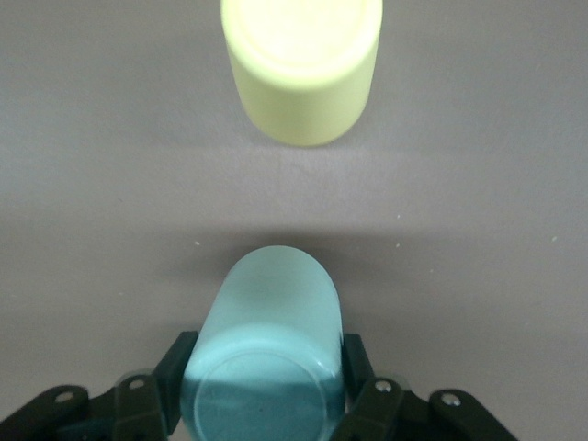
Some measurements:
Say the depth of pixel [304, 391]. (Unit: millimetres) 121mm
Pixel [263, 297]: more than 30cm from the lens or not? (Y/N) N
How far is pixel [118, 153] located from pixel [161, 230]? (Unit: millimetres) 52mm
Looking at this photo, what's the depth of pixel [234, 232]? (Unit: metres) 0.210m
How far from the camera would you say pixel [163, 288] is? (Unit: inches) 8.4in
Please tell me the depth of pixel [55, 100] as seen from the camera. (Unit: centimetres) 20.9cm
